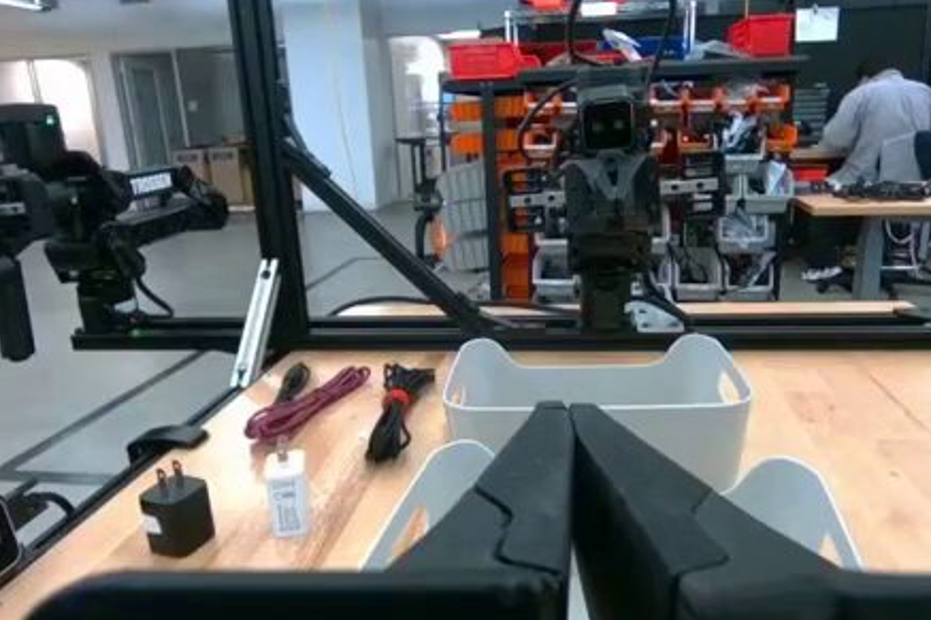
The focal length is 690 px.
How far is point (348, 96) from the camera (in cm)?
491.9
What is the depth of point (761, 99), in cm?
223.5
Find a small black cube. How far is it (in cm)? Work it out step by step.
Position in the image: (175, 501)
Endpoints: (171, 479), (183, 554)
Size in pixels = sqrt((183 - 171)^2 + (554 - 479)^2) = 76 px
True size: about 4.7 cm
Distance = focal length * true size / size in pixels = 690 * 4.7 / 76 = 42.7 cm
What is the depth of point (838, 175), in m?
2.307
